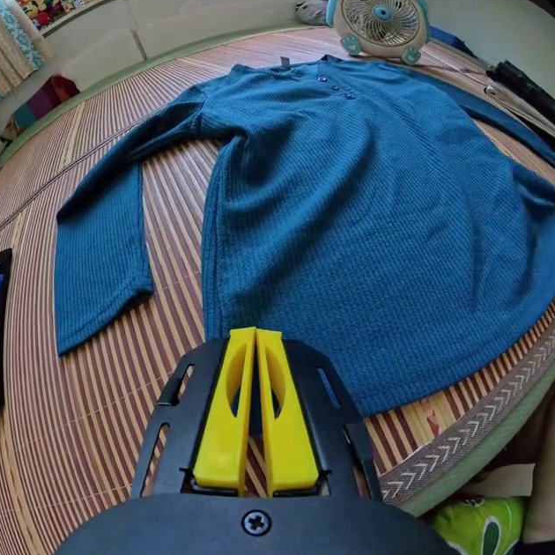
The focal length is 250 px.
[request] Work out how far point column 143, row 225 is from the camera's viewpoint.
[reply] About 236mm.
[request] Estimate the real-world distance between point column 127, row 417 and point column 32, row 345.
[reply] About 172mm.
[request] am i right that point column 32, row 345 is further from camera than point column 127, row 417
(yes/no)
[reply] Yes.
[request] Please tell me the depth of point column 112, row 176 as seen from the camera.
[reply] About 292mm.
